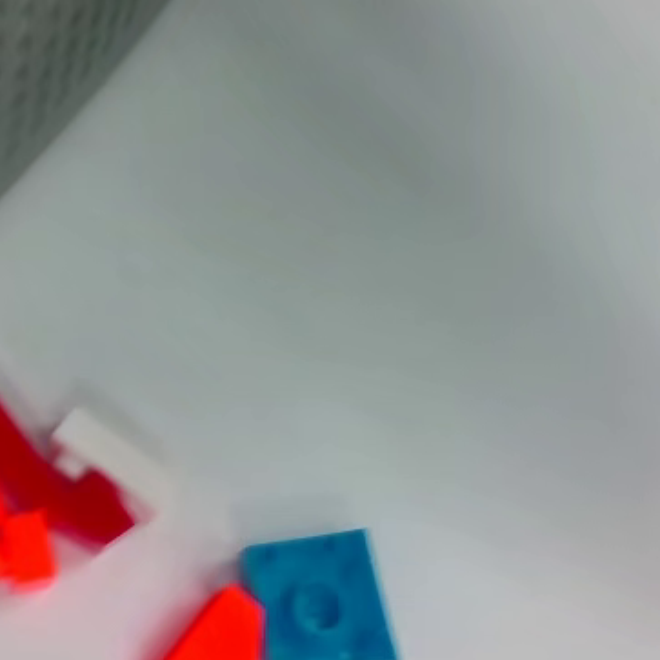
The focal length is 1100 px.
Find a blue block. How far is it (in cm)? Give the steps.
Pixel: (317, 588)
Edge pixels: (267, 618), (379, 590)
Size in the image = sqrt((379 - 267)**2 + (618 - 590)**2) = 115 px
Physical size ~ 2.9 cm
Depth = focal length * physical size / size in the image = 1100 * 2.9 / 115 = 27.7 cm
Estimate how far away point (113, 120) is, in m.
0.312
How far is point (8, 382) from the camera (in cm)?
27.5
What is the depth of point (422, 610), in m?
0.276
